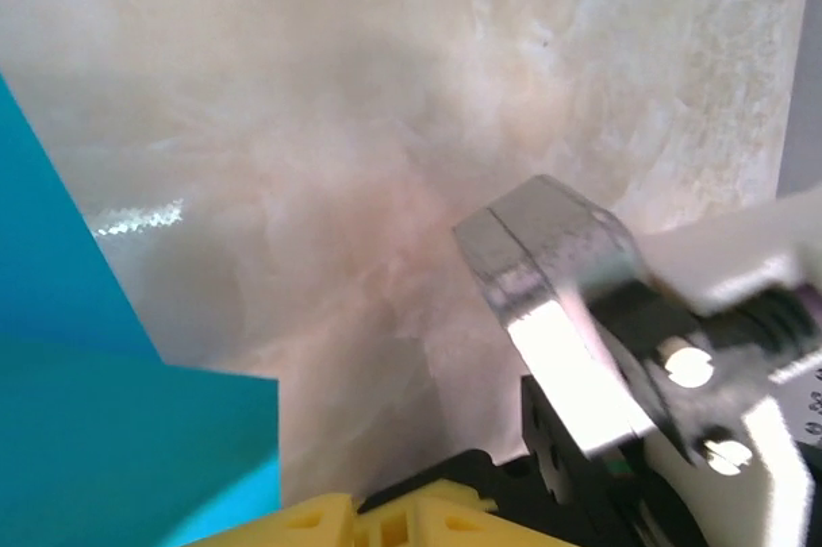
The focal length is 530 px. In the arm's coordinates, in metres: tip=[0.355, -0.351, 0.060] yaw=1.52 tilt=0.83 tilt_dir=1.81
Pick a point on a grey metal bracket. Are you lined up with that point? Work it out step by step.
Grey metal bracket: pixel (552, 293)
Spot straight below the gripper: (255, 445)
Offset right in the image ~ 0.009 m
Offset up in the image ~ 0.042 m
Image right, in the arm's axes = (cos(yaw), sin(yaw)) = (cos(1.52), sin(1.52)) = (0.051, 0.999)
Image up, in the arm's axes = (-sin(yaw), cos(yaw)) = (-0.999, 0.051)
Move = offset right * image right + offset up * image up = 0.009 * (0.051, 0.999) + 0.042 * (-0.999, 0.051) = (-0.041, 0.011) m
Target = tip + move = (0.355, -0.351) + (-0.041, 0.011) = (0.314, -0.340) m
Length of the move = sqrt((-0.041)**2 + 0.011**2) = 0.042 m
Lined up (within 0.02 m)? 0.042 >= 0.02, so no
